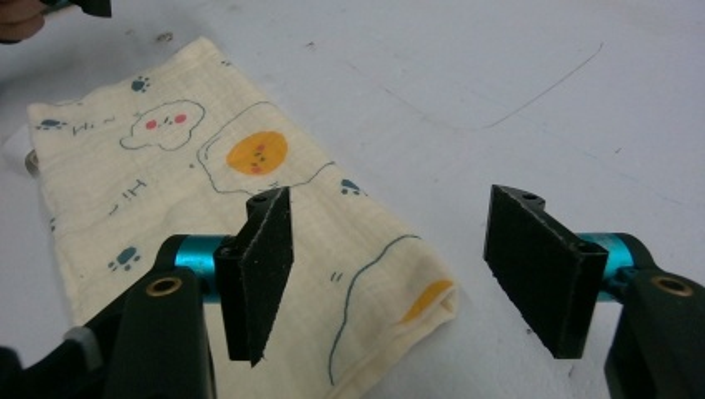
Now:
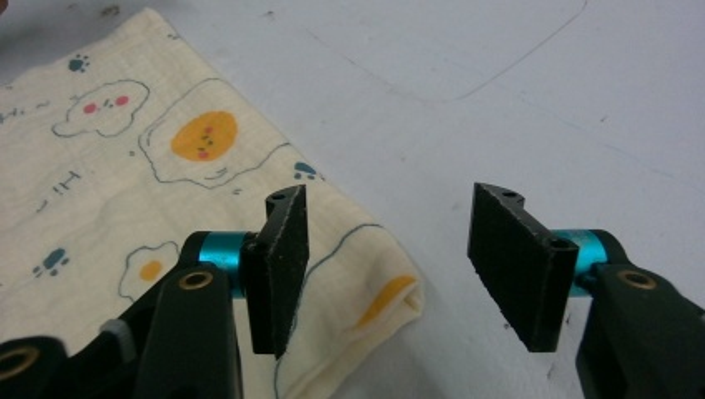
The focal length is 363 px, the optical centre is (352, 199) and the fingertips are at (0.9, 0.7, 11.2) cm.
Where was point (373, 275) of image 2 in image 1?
[415, 279]
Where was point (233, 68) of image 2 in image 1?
[279, 93]
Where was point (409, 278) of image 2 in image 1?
[447, 282]
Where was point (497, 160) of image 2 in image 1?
[522, 184]
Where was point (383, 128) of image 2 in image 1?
[418, 152]
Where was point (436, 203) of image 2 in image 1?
[467, 220]
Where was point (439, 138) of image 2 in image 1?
[469, 163]
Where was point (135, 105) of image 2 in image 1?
[192, 123]
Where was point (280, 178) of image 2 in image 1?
[327, 193]
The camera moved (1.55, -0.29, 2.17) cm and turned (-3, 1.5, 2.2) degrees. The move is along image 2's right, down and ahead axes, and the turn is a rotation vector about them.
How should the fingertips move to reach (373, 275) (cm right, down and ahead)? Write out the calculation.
Match in image 1: (415, 279)
Lens distortion: small
With the camera's turn undone = (415, 279) rotated by (3, -1.5, -2.2) degrees = (407, 257)
Shift in x = 407 - 373 = 34 px
Pixels from centre = 407 - 352 = 55 px
Depth = (focal length · move right - pixels from centre · move ahead) / shift = (363 · 1.55 - 55 · 2.17) / 34 = (562.65 - 119.35) / 34 = 443.3 / 34 = 13.0 cm
Right of the camera = (x - centre x) · depth / focal length = (373 - 352) · 13.0 / 363 = 0.8 cm
Down from the camera = (y - centre y) · depth / focal length = (275 - 199) · 13.0 / 363 = 2.7 cm
From the fingertips = (right, down, depth) - fingertips = (0.8, 2.7, 13.0) - (0.9, 0.7, 11.2) = (-0.1, 2.0, 1.8) cm
Would closing now pinch that exact spot? no
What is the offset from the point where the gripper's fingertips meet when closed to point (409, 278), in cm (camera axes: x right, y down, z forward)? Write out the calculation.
Match in image 1: (447, 282)
Lens distortion: small
With the camera's turn undone = (447, 282) rotated by (3, -1.5, -2.2) degrees = (439, 258)
Shift in x = 439 - 409 = 30 px
Pixels from centre = 439 - 352 = 87 px
Depth = (focal length · move right - pixels from centre · move ahead) / shift = (363 · 1.55 - 87 · 2.17) / 30 = (562.65 - 188.79) / 30 = 373.86 / 30 = 12.5 cm
Right of the camera = (x - centre x) · depth / focal length = (409 - 352) · 12.5 / 363 = 2.0 cm
Down from the camera = (y - centre y) · depth / focal length = (278 - 199) · 12.5 / 363 = 2.7 cm
From the fingertips = (right, down, depth) - fingertips = (2.0, 2.7, 12.5) - (0.9, 0.7, 11.2) = (1.1, 2.0, 1.3) cm
Would closing now pinch that exact spot? no
